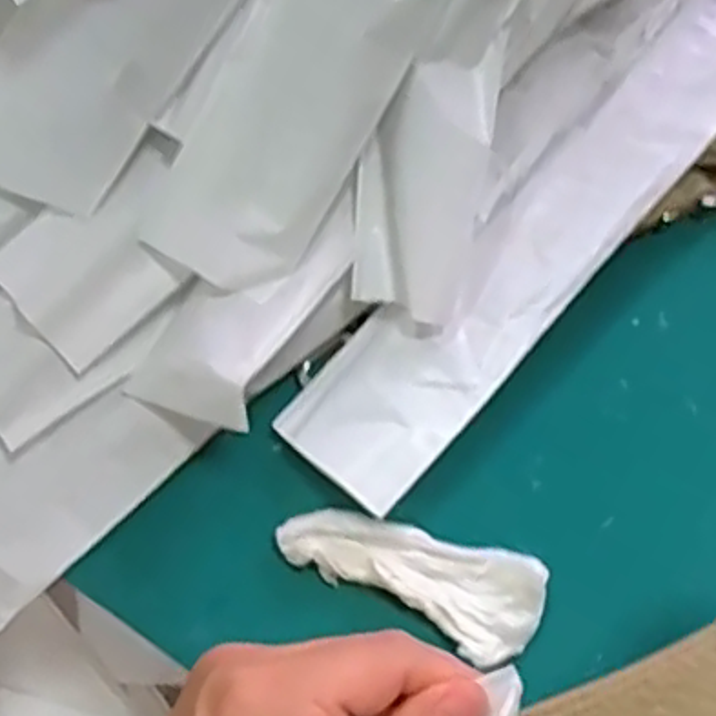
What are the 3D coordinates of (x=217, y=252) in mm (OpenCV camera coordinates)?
(-50, -38, 366)

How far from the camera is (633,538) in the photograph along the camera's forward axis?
380 mm

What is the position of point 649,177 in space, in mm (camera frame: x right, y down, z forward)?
(113, -70, 395)

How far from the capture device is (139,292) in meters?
0.38

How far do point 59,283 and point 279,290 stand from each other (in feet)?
0.27

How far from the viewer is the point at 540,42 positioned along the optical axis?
0.42m

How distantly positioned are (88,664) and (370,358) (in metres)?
0.23

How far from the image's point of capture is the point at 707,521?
14.95 inches

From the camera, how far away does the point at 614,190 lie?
1.291ft

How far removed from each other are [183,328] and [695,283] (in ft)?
0.68

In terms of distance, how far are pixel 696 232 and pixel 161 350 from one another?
0.23 m

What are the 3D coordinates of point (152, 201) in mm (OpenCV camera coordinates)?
(-74, -57, 373)

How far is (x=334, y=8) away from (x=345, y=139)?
0.04 meters

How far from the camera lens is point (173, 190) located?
1.213 ft

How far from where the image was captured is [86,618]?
49.8cm

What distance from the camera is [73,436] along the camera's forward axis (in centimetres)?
38.1

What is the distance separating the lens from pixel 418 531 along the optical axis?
37.1 cm

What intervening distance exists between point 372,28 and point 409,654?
0.685 feet
